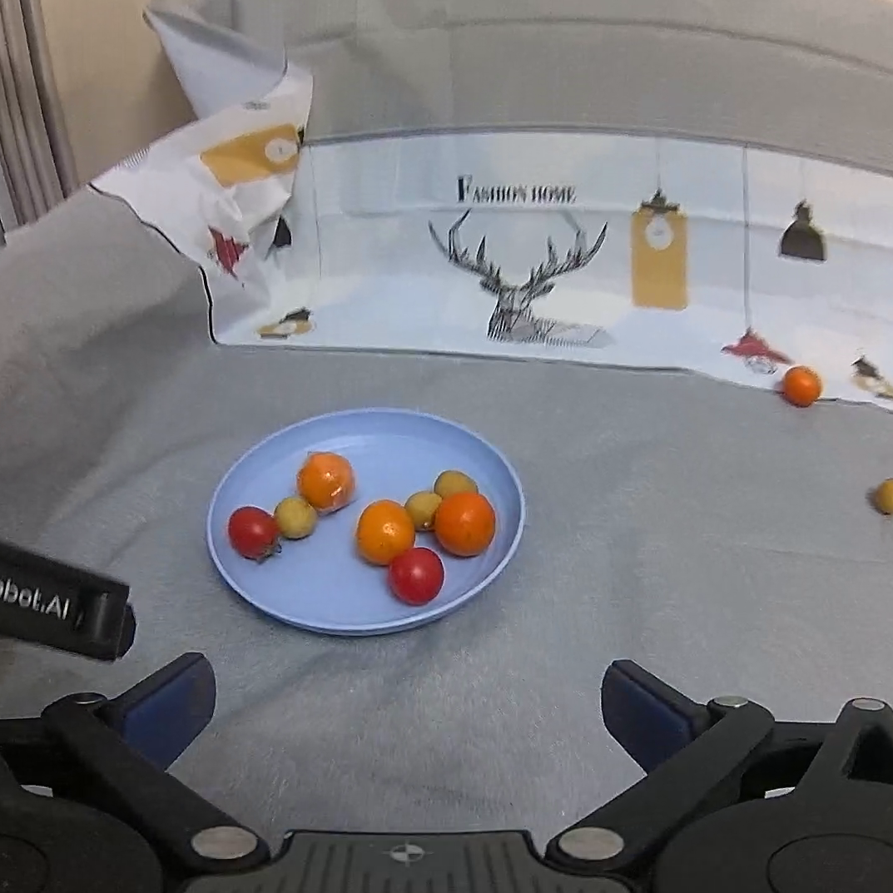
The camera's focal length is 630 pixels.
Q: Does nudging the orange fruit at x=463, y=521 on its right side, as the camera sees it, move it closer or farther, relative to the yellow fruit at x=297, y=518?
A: Closer.
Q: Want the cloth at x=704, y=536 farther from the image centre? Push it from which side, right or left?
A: Left.
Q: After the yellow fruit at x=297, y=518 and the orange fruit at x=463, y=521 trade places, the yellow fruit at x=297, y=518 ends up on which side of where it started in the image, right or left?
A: Right.
